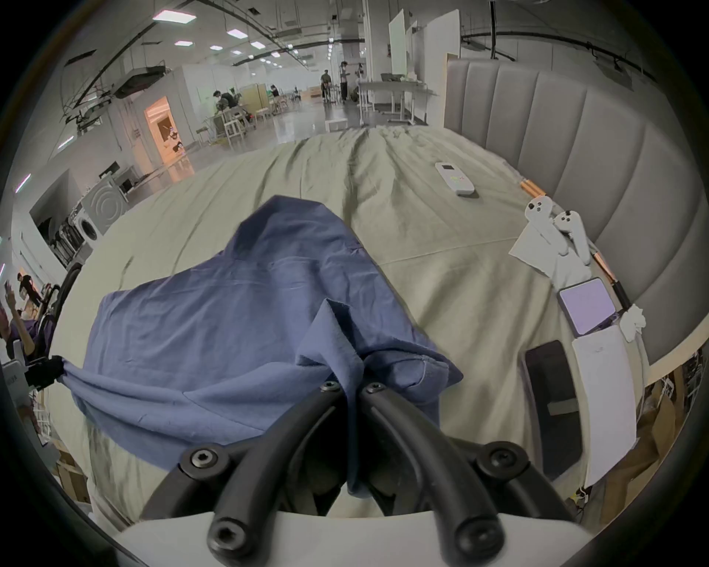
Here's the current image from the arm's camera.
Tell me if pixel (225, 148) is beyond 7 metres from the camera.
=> No.
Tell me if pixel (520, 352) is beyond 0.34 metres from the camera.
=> No.
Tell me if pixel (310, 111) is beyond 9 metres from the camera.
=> No.
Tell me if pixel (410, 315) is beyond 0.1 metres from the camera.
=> Yes.
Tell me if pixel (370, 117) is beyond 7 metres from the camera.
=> No.
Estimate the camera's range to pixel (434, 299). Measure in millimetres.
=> Estimated at 225 millimetres.
